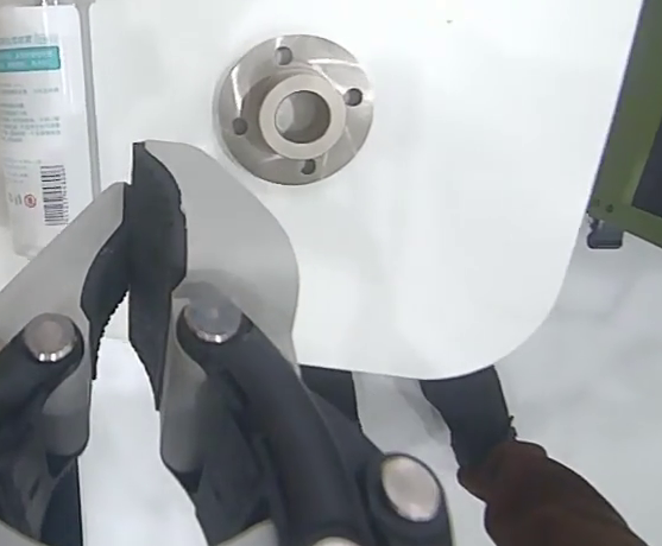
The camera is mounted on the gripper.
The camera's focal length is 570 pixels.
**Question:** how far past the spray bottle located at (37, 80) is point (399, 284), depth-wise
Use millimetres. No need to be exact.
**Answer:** 93 millimeters

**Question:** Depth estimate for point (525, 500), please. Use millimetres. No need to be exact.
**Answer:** 831 millimeters

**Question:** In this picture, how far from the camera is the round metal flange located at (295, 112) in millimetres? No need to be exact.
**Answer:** 204 millimeters

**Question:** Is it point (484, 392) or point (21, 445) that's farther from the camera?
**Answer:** point (484, 392)

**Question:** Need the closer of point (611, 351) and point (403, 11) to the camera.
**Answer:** point (403, 11)

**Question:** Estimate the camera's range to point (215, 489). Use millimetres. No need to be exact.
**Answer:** 88 millimeters

